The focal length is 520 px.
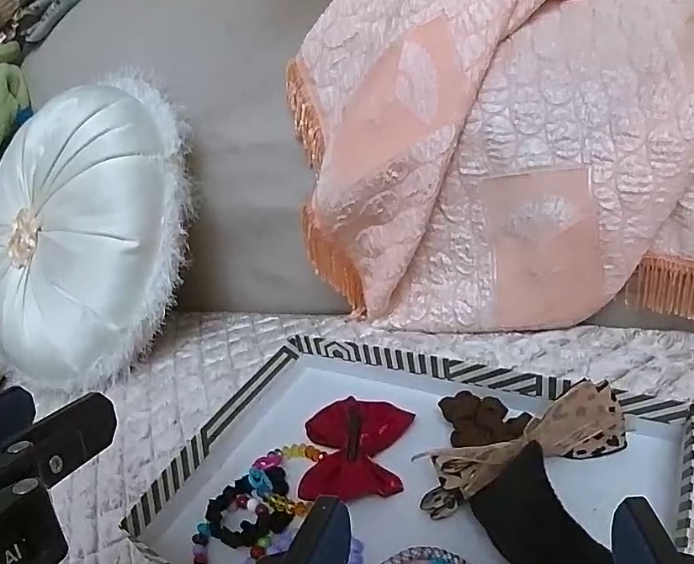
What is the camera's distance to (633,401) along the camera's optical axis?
29.9 centimetres

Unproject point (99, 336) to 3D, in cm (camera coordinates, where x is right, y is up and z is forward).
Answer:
(-27.4, -4.6, 52.2)

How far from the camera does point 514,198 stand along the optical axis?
1.399ft

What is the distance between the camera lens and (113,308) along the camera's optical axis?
521 mm

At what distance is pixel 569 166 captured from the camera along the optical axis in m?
0.390

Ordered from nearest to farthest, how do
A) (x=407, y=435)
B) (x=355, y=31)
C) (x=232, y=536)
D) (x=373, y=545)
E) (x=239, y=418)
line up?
(x=373, y=545) → (x=232, y=536) → (x=407, y=435) → (x=239, y=418) → (x=355, y=31)

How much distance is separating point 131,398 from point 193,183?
257 mm

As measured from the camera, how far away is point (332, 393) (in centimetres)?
43.1

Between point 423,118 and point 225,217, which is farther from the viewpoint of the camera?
point 225,217

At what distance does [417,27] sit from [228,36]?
246 millimetres

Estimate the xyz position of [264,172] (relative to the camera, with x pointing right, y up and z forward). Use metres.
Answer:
(-0.096, 0.123, 0.573)

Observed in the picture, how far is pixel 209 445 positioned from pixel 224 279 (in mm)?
311

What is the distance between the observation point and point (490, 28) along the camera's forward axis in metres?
0.408

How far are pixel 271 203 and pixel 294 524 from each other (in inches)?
14.42

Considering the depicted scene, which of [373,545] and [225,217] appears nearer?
[373,545]

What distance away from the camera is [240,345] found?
56.7 cm

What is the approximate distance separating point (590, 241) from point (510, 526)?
0.245 meters

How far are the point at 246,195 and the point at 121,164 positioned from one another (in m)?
0.152

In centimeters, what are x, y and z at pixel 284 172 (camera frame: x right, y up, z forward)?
(-7.1, 12.1, 56.1)

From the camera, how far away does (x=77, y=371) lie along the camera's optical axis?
53.2 centimetres

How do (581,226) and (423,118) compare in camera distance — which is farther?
(423,118)

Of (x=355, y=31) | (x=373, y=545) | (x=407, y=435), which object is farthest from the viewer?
(x=355, y=31)

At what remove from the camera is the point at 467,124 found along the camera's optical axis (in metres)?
0.437
